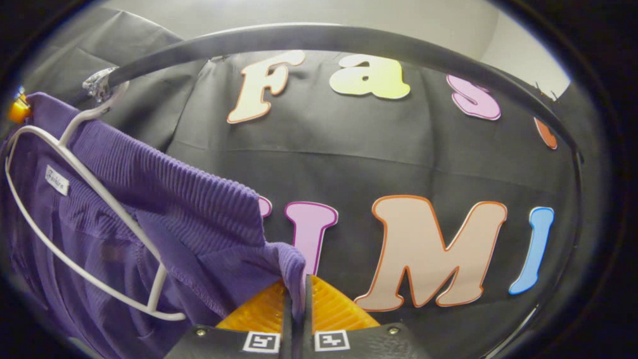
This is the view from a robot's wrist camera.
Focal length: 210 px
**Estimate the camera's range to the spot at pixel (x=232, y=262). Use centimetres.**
Looks like 12.8 centimetres.

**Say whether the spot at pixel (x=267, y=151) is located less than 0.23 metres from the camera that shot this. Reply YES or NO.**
NO

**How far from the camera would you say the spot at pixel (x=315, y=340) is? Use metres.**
Estimated at 0.056 metres.

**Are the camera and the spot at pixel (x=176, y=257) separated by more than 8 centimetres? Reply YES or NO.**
YES

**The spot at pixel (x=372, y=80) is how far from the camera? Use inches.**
About 20.7 inches from the camera.

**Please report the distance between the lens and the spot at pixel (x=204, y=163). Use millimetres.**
The depth is 561 millimetres.

